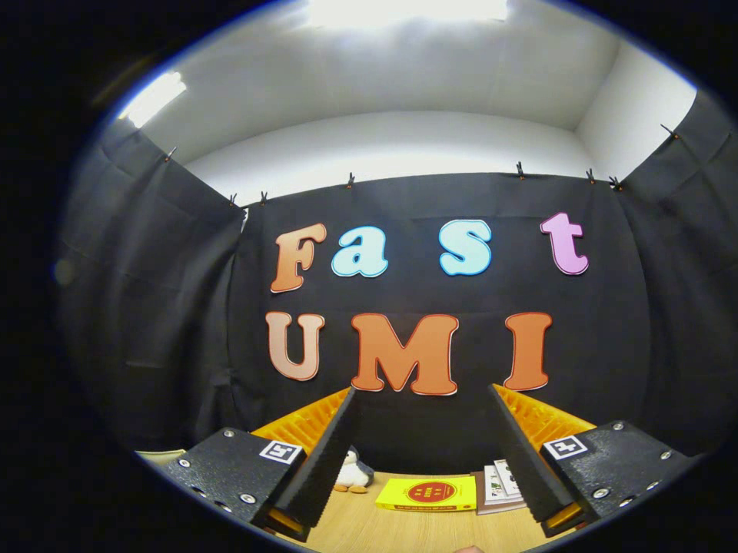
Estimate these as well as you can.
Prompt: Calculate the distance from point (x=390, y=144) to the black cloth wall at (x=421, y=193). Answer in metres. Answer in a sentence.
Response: That's roughly 0.662 m.

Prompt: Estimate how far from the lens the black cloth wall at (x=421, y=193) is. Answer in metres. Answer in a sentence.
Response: It's 0.998 m away.

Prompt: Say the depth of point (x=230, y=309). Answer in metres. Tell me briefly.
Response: Roughly 1.178 m from the viewpoint.

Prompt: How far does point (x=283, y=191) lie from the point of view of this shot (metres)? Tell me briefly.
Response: 1.450 m from the camera.

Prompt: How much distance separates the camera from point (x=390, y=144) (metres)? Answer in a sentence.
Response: The depth is 1.372 m.

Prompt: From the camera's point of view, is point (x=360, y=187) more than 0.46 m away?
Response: yep

